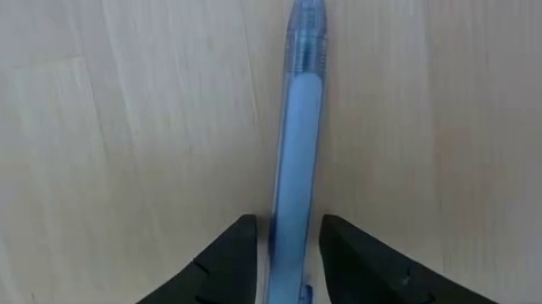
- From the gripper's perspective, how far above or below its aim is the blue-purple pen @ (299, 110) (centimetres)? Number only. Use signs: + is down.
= -3.6
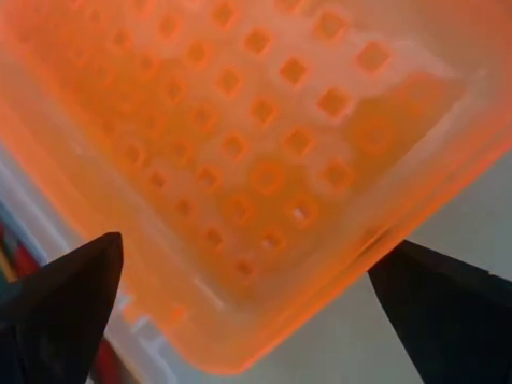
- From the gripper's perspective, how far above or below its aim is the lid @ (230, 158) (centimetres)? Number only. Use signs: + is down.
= -1.9
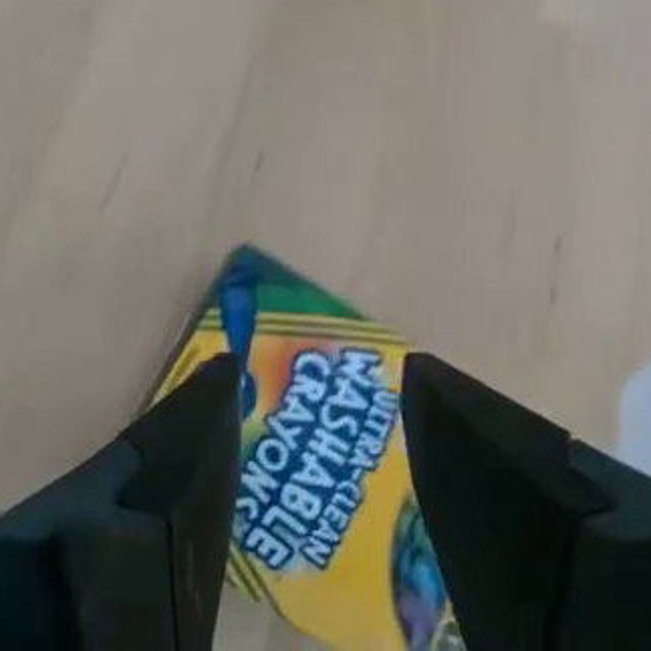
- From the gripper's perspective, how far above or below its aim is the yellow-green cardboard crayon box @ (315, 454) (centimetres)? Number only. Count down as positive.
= 3.0
